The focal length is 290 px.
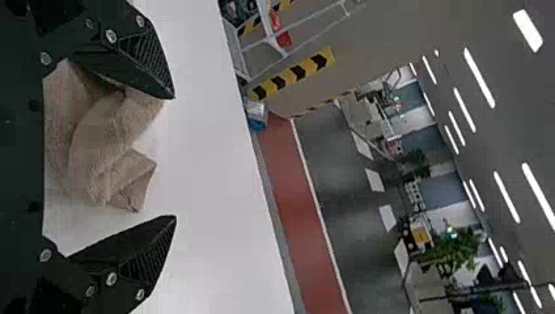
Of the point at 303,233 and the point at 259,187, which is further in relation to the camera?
the point at 303,233

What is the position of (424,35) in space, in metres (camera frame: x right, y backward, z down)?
(1.135, -2.239, -0.952)

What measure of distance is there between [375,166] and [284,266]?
6528 mm

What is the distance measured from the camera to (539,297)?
7434mm

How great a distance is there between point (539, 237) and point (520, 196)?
853 mm

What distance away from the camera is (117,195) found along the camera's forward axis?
0.907 feet

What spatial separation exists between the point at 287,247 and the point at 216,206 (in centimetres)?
192.1

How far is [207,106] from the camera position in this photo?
0.460 metres

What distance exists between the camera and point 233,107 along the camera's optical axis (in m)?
0.530

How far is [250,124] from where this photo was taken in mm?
2292

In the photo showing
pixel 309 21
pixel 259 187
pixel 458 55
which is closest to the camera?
pixel 259 187

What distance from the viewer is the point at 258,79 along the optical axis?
2422 mm

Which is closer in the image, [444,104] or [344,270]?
[344,270]

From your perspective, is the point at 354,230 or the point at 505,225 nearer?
the point at 354,230

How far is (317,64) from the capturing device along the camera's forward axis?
2226 mm

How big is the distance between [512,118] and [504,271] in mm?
2728

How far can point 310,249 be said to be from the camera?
2.572 metres

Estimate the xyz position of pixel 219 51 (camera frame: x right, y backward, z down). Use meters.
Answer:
(-0.123, -0.559, -0.206)

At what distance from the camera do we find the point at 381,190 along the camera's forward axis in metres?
7.383

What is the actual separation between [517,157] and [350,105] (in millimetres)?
3420

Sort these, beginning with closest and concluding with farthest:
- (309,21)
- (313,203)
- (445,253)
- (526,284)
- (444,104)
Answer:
(309,21) < (313,203) < (526,284) < (445,253) < (444,104)

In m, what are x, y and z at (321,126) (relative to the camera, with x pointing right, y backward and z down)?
(0.642, -4.623, -0.480)

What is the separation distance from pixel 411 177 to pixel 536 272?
697.8cm
